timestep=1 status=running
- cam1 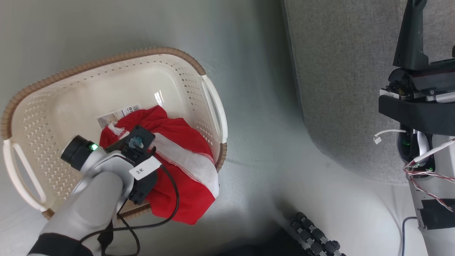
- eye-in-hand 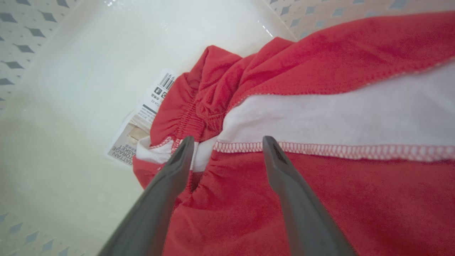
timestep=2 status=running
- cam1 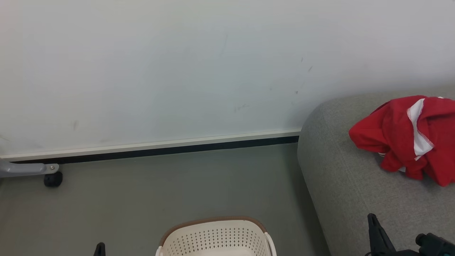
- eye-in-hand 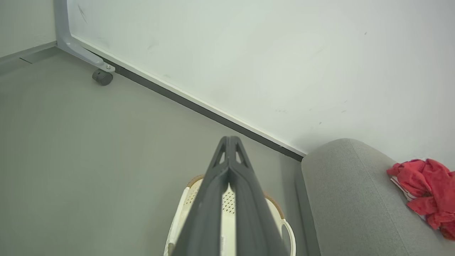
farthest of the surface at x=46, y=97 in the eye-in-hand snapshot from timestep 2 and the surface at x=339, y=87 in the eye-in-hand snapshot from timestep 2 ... surface at x=339, y=87 in the eye-in-hand snapshot from timestep 2
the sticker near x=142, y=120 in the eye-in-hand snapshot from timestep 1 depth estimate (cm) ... 14.0
